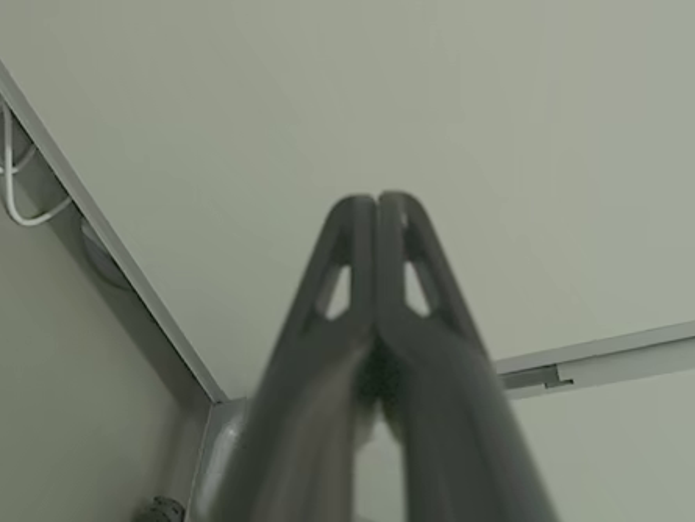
> Pixel (200, 16) vs pixel (86, 343), which is nearer the lens? Use a full sentence.
Checking pixel (200, 16) against pixel (86, 343), the one with less depth is pixel (200, 16).
> Can you tell me whether pixel (81, 138) or pixel (552, 352) is closer to the camera? Use a full sentence.
For pixel (81, 138) versus pixel (552, 352), closer to the camera is pixel (81, 138).
> Determine whether pixel (335, 64) is positioned at a distance of less than 51 inches from the camera. Yes or no?
Yes
> Tell me the distance from the camera to pixel (225, 202). (in inches) Use a full sentence.
Relative to the camera, pixel (225, 202) sits at a depth of 32.0 inches.
> Checking: how far is pixel (86, 343) from pixel (552, 352) (inches)? Use a full sentence.
Measured point to point, pixel (86, 343) and pixel (552, 352) are 21.2 inches apart.
> Please verify whether the lens is less than 20 inches from pixel (153, 194). Yes or no?
No
> Can you estimate how far pixel (81, 138) is from pixel (225, 202) (inches)? Use a full sentence.
A straight line from pixel (225, 202) to pixel (81, 138) would be 6.2 inches long.
